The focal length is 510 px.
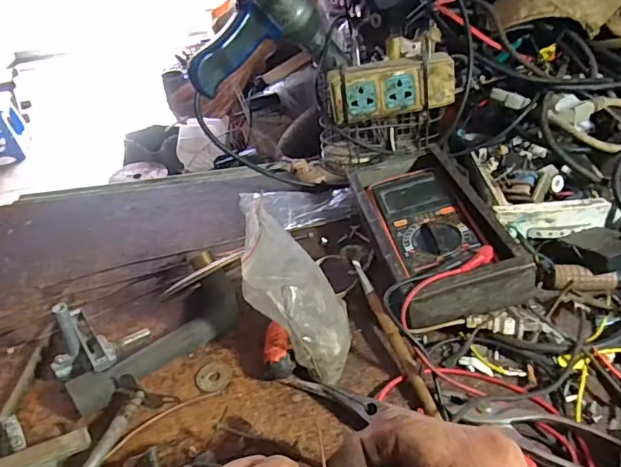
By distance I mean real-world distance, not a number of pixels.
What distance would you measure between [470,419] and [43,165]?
2.695m

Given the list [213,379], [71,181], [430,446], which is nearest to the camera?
[430,446]

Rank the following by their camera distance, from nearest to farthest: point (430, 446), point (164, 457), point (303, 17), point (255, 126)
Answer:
1. point (430, 446)
2. point (164, 457)
3. point (303, 17)
4. point (255, 126)

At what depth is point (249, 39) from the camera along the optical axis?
543 mm

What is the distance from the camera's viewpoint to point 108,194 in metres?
0.650

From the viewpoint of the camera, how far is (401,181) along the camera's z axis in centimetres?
55.2

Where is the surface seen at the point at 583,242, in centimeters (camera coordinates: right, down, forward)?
(25.4, 0.9, 47.3)

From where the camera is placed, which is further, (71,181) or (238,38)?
(71,181)

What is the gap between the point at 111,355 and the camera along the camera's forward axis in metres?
0.406

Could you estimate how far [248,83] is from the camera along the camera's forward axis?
2080mm

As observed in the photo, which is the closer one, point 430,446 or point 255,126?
point 430,446

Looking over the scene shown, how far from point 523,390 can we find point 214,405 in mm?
236

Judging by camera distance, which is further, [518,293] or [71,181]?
[71,181]

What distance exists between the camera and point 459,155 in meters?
0.602

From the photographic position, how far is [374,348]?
0.428m

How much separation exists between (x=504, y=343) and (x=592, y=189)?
0.724ft

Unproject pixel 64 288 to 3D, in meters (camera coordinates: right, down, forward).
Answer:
(-0.239, 0.054, 0.502)

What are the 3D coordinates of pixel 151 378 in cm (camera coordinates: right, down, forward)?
(-12.8, 11.6, 41.4)

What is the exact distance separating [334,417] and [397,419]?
14.5 centimetres

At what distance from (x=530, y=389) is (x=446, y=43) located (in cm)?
41.5

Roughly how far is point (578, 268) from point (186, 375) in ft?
1.165

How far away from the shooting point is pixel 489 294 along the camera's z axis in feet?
1.358

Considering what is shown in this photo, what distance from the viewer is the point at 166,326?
46.4cm
